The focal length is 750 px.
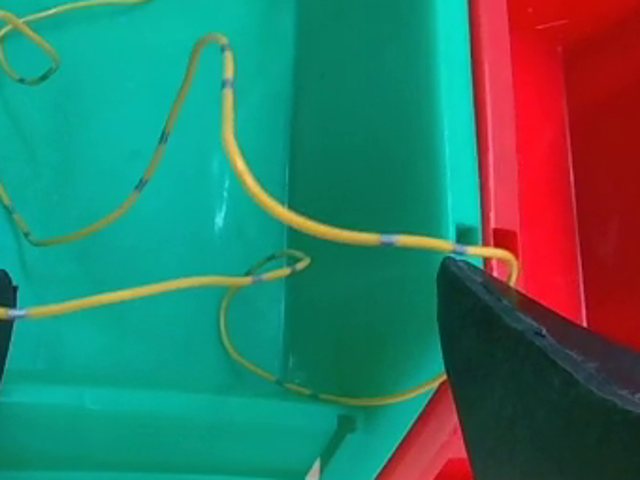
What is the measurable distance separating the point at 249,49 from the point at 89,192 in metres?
0.072

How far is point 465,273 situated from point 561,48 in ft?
0.620

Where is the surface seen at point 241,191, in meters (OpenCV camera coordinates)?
(-0.024, -0.015, 0.226)

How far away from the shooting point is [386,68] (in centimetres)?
18.8

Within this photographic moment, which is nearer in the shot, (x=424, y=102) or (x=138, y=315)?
(x=424, y=102)

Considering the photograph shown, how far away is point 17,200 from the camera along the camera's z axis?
19.3 cm

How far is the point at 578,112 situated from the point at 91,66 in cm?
18.3

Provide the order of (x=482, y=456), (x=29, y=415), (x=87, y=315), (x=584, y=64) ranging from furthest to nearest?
(x=584, y=64) > (x=87, y=315) > (x=29, y=415) > (x=482, y=456)

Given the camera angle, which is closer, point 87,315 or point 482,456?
point 482,456

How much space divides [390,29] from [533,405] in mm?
114

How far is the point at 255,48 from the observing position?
23.7 cm

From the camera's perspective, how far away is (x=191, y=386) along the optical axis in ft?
0.679

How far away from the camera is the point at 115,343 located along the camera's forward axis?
19.9cm

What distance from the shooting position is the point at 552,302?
275 millimetres

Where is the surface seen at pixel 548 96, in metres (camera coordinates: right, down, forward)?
(0.088, -0.056, 0.294)

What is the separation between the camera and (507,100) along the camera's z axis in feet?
0.589

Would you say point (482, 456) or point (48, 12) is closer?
point (482, 456)

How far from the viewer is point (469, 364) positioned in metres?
0.131

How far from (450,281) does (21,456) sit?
100mm

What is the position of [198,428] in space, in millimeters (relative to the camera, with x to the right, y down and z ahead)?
(-27, 42, 168)

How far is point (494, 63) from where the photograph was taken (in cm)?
17.9

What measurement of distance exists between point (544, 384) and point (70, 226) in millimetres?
141

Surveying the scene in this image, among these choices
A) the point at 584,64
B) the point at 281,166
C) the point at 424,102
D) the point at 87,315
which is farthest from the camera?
the point at 584,64
